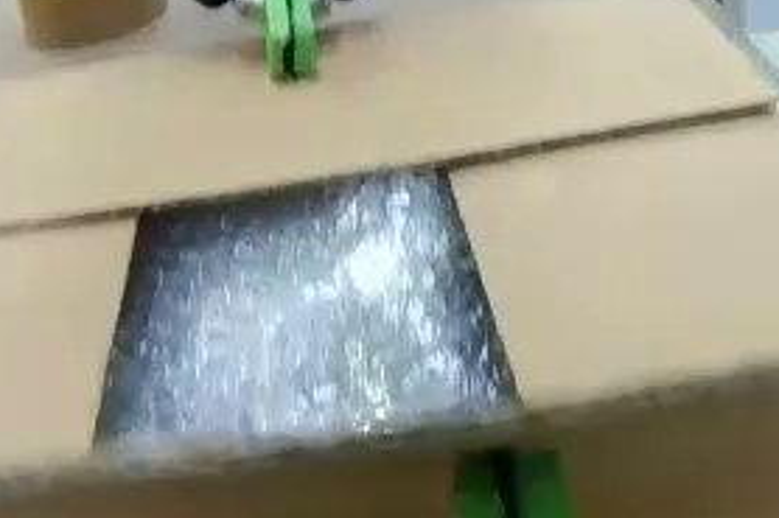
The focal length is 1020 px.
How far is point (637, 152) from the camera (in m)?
0.32
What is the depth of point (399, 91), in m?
0.37
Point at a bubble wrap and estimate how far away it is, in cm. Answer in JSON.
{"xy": [312, 303], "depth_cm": 27.9}
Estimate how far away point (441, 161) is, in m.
0.33
